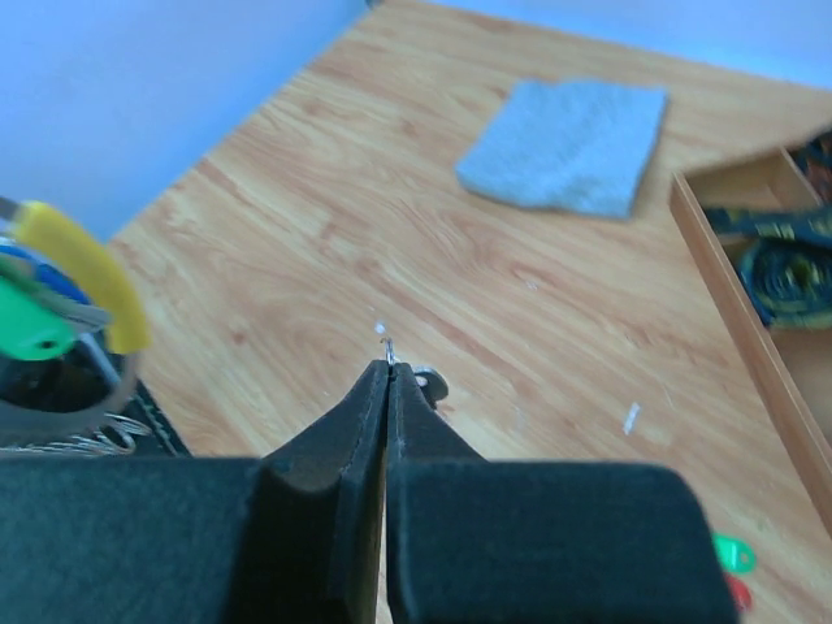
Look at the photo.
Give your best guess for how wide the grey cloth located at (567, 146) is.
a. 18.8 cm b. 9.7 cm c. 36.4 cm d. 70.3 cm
a
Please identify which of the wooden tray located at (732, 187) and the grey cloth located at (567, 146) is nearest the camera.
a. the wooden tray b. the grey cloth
a
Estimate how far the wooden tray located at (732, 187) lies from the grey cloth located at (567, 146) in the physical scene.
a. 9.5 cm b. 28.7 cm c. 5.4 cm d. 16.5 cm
d
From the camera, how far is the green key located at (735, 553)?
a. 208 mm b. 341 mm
b
